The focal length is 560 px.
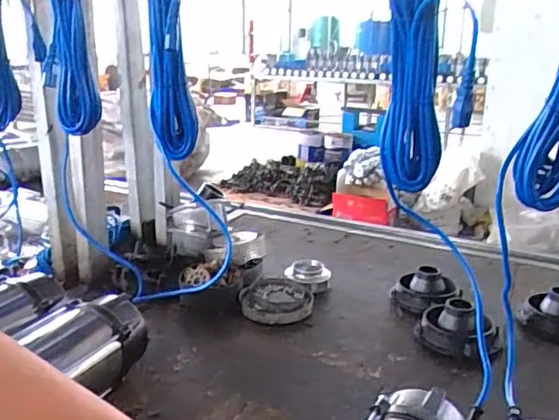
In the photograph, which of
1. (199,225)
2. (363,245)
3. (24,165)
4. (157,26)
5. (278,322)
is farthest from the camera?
(24,165)

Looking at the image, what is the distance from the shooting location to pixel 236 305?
109.1 cm

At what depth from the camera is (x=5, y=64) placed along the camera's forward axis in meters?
1.090

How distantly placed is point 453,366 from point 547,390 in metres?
0.141

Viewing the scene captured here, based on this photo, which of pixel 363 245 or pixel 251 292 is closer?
pixel 251 292

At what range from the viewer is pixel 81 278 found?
114.7 cm

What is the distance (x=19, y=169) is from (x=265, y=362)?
1523mm

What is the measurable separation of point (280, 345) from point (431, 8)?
0.608 metres

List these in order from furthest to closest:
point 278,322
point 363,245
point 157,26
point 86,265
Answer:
1. point 363,245
2. point 86,265
3. point 278,322
4. point 157,26

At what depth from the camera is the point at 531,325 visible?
3.413 ft

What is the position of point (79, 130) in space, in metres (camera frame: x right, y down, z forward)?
(-0.366, -0.147, 1.022)

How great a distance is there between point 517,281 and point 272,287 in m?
0.618

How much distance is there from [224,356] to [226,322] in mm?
120

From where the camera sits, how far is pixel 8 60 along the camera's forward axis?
1089 mm

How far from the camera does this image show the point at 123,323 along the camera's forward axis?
0.808 m

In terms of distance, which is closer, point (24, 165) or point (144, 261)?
point (144, 261)

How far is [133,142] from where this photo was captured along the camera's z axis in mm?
1400

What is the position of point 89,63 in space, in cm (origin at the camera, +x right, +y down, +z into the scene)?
(-35.7, -27.4, 104.4)

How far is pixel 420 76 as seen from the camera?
2.380ft

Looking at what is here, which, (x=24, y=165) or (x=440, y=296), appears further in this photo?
(x=24, y=165)

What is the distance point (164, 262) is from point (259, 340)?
0.296 meters

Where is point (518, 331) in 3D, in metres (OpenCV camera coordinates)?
(0.451, 0.229, 1.050)

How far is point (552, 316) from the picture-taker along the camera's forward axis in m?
1.030
